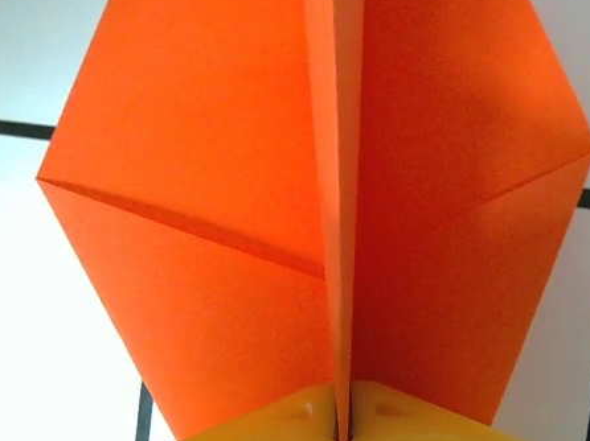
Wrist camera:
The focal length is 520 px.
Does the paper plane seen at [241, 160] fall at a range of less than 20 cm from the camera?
Yes
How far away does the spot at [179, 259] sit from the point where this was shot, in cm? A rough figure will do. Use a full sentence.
The range from the camera to the spot at [179, 259] is 9 cm.
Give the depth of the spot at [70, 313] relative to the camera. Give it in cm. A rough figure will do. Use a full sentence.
From the look of it, the spot at [70, 313] is 14 cm from the camera.
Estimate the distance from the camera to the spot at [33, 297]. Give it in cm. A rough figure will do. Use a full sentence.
Seen from the camera, the spot at [33, 297] lies at a depth of 14 cm.
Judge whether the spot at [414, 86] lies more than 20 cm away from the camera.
No
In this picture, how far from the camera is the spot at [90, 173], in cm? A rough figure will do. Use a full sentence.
The distance between the lens and the spot at [90, 173] is 9 cm.
